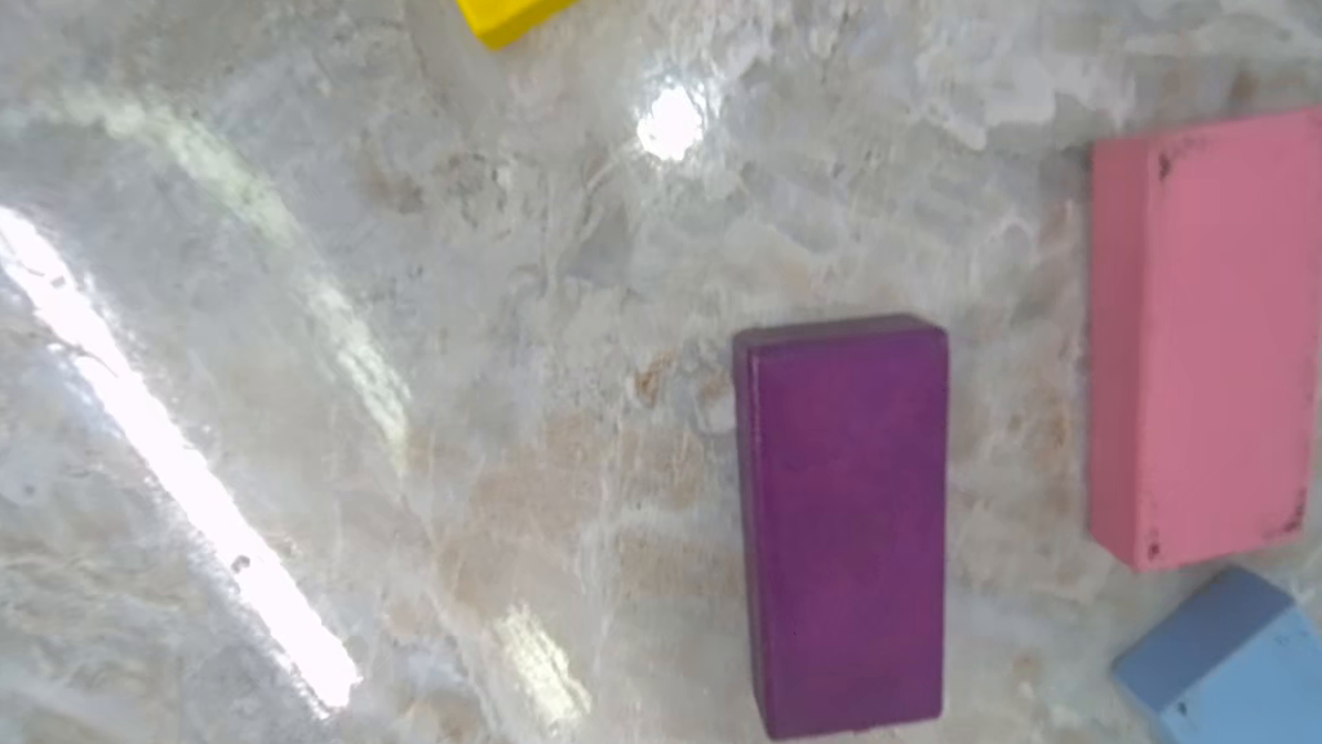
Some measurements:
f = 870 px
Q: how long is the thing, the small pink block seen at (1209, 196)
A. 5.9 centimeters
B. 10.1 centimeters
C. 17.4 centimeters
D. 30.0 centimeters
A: A.
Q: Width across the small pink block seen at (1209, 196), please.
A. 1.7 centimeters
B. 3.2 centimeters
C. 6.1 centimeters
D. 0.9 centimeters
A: B.
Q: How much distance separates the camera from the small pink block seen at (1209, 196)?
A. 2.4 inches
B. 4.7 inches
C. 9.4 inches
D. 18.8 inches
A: B.
